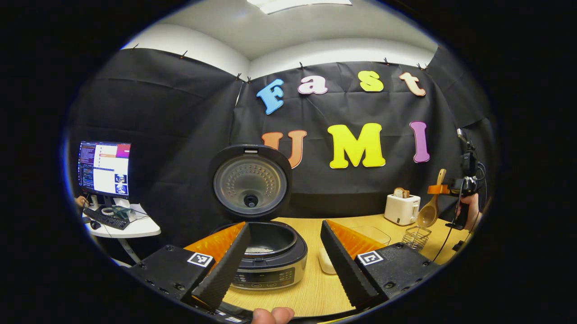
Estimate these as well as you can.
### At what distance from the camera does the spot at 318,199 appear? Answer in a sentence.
The z-distance from the camera to the spot at 318,199 is 0.766 metres.

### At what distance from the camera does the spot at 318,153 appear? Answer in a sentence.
The z-distance from the camera to the spot at 318,153 is 0.800 metres.

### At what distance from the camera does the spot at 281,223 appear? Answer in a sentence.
The z-distance from the camera to the spot at 281,223 is 0.352 metres.

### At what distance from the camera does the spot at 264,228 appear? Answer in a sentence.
The z-distance from the camera to the spot at 264,228 is 0.347 metres.

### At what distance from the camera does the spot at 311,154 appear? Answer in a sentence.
The z-distance from the camera to the spot at 311,154 is 0.817 metres.

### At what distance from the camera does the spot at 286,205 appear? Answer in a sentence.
The z-distance from the camera to the spot at 286,205 is 0.389 metres.

